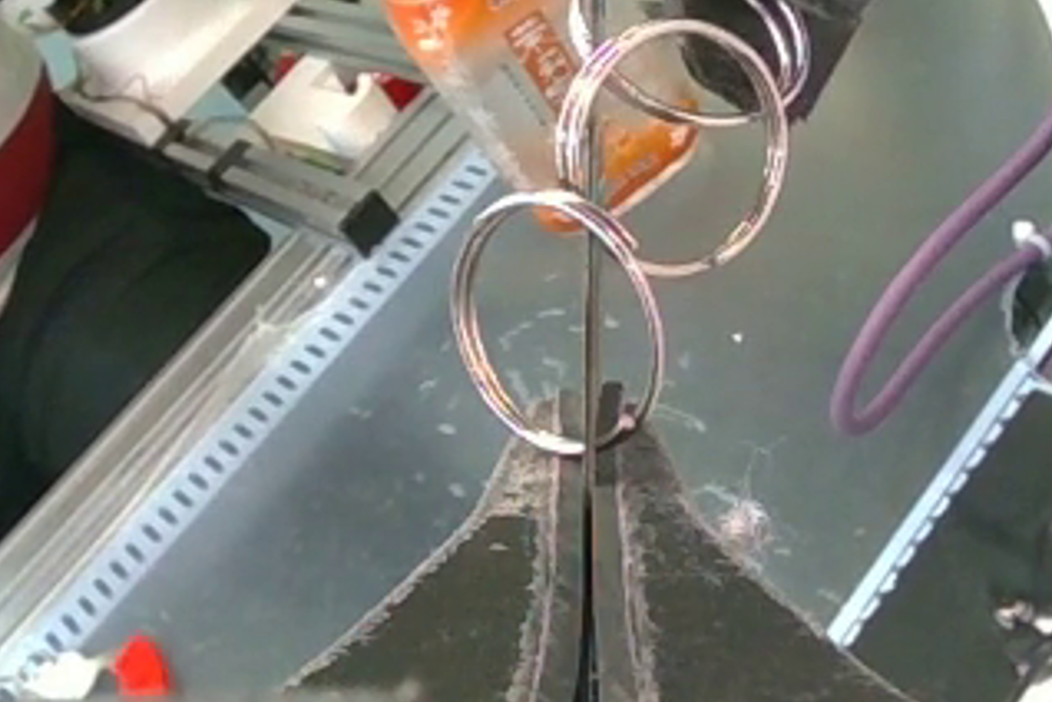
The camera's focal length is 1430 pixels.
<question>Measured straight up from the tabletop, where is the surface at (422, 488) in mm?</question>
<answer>0 mm.</answer>
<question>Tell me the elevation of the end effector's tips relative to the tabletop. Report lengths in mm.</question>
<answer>308 mm.</answer>
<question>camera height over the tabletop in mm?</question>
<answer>409 mm.</answer>
